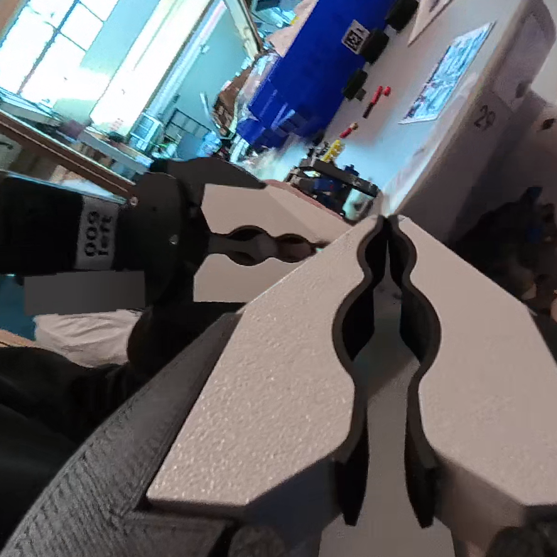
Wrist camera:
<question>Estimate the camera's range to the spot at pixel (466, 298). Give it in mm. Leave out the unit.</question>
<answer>93</answer>
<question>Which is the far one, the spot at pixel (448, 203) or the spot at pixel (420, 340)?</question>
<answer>spot at pixel (448, 203)</answer>
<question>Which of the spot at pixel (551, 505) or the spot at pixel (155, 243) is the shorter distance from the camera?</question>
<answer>spot at pixel (551, 505)</answer>
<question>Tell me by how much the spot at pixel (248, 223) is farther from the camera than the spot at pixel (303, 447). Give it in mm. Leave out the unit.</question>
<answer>185</answer>
